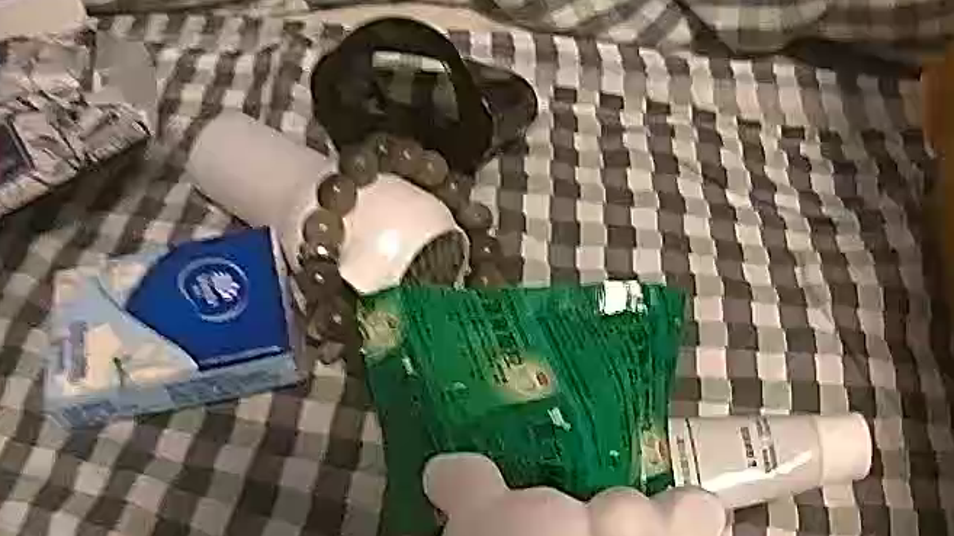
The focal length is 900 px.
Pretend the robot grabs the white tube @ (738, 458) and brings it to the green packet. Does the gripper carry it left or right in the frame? Left.
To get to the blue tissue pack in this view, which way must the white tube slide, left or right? Left.
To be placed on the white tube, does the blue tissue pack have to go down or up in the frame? Down.
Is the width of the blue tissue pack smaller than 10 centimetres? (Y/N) Y.
